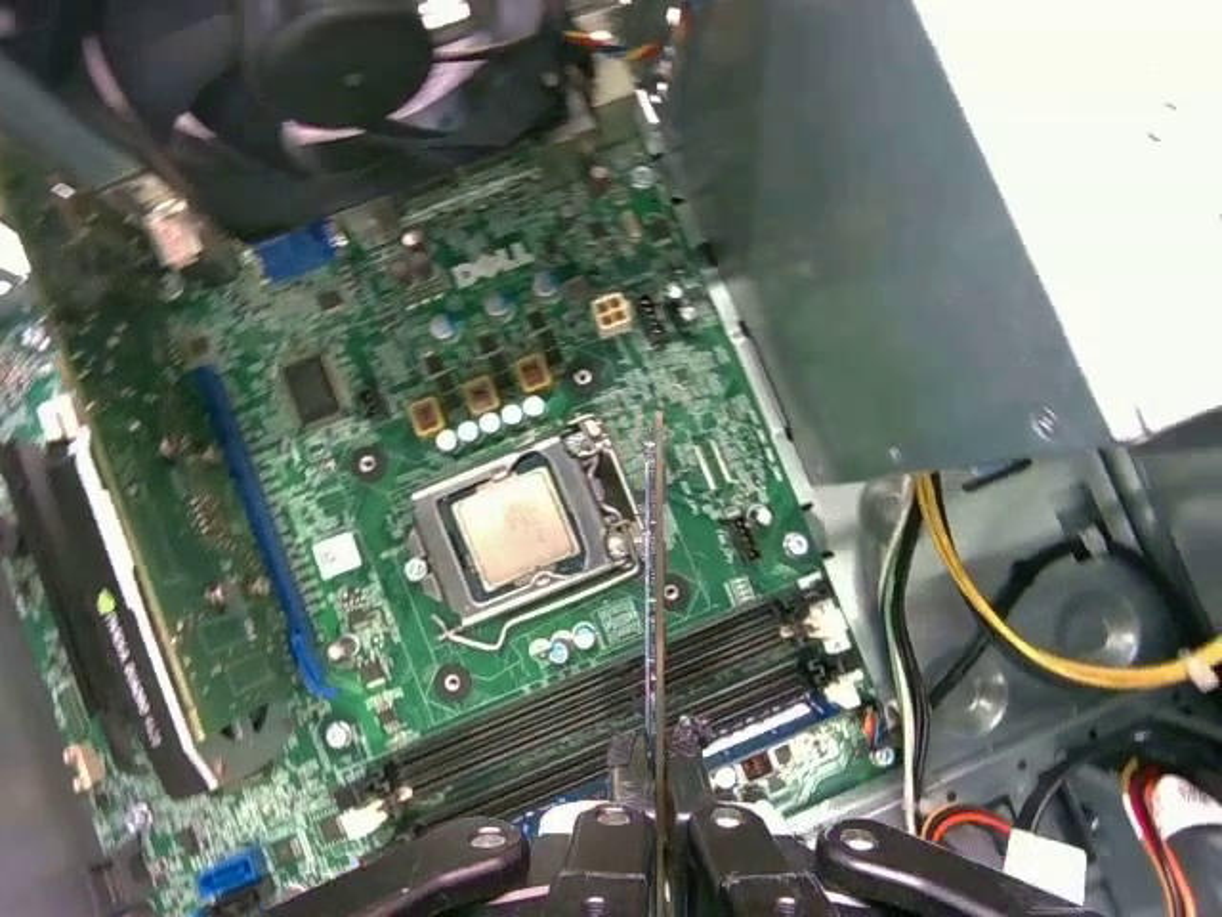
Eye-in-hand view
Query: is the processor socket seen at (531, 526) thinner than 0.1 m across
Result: Yes.
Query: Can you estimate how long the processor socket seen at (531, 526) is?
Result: Roughly 0.069 m.
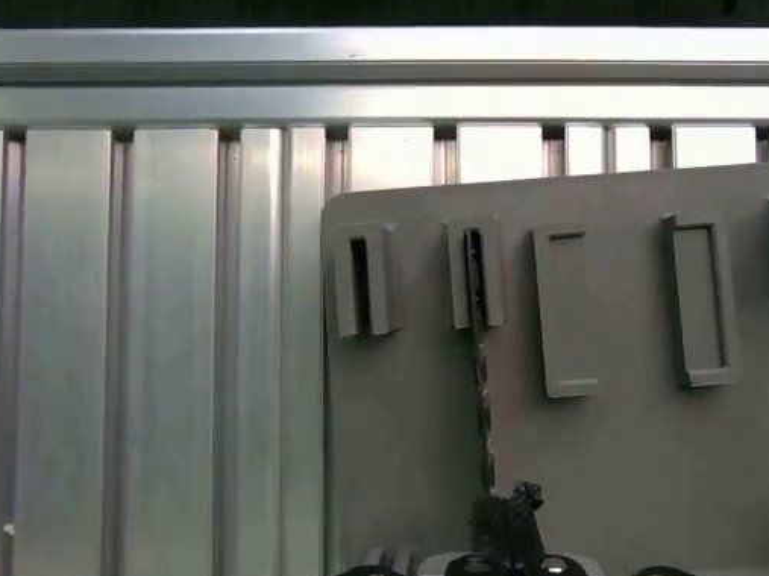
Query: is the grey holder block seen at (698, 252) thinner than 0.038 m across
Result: Yes.
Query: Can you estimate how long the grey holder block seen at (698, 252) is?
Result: Roughly 0.056 m.
